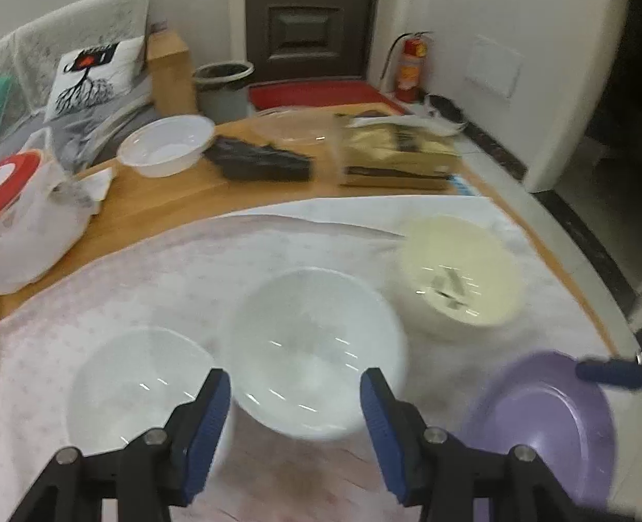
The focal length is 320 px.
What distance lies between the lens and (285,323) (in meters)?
0.242

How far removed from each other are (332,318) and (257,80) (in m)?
1.936

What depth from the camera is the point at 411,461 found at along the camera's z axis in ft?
0.215

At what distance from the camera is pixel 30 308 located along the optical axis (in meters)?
0.236

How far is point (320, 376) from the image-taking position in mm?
242

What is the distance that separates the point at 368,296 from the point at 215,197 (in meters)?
0.240

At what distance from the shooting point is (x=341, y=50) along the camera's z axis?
5.908ft

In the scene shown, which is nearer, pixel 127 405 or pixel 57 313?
pixel 127 405

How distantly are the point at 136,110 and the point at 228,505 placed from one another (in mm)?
1001

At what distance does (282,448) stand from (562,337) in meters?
0.335

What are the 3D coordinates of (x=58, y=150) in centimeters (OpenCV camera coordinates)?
(-75.8, -35.5, 65.4)

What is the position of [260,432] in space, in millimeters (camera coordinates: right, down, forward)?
(-43, 126, 205)

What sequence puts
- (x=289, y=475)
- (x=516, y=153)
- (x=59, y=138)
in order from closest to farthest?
(x=289, y=475) → (x=59, y=138) → (x=516, y=153)

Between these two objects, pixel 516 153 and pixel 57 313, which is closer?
pixel 57 313

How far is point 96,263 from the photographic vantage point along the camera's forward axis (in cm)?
27.8

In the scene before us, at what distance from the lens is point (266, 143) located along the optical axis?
1.502ft

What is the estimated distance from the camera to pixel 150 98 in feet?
2.562

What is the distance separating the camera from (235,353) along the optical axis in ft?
0.644

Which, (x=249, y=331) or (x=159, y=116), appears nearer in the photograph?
(x=249, y=331)

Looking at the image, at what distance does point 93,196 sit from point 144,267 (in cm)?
15.6

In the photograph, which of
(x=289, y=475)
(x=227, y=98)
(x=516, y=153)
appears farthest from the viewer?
(x=516, y=153)

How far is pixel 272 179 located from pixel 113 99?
976 millimetres

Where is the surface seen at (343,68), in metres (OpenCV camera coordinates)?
(0.177, -1.344, 1.914)
